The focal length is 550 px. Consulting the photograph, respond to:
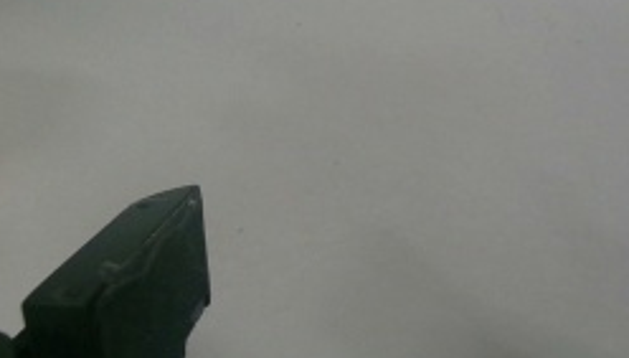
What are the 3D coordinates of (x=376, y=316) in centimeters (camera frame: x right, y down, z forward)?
(1.5, 3.3, 13.1)

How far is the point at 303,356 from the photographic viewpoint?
0.419ft

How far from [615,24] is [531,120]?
5.3 centimetres

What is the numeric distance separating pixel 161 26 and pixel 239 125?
0.170 ft

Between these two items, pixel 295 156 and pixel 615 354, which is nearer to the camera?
pixel 615 354

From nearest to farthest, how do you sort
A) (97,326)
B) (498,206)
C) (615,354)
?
(97,326)
(615,354)
(498,206)

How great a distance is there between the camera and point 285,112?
0.543 feet

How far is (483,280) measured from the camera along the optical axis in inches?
5.21

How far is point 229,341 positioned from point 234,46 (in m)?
0.095

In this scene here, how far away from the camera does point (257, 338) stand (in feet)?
0.430

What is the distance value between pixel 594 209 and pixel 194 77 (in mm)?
124

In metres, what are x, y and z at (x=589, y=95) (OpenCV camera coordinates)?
(0.083, -0.025, 0.159)

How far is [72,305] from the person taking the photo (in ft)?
0.211

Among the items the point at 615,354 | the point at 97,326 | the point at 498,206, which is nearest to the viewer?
the point at 97,326

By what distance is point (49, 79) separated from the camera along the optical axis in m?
0.181

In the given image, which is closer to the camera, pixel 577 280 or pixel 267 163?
pixel 577 280

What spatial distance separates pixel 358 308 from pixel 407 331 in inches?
0.50

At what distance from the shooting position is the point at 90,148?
165 millimetres

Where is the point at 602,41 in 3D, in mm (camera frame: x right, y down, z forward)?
(93, -45, 170)

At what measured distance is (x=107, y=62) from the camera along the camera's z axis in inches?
7.19

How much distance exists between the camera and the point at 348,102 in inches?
6.51

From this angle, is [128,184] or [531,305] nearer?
[531,305]

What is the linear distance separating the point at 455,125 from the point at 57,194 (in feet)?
0.368
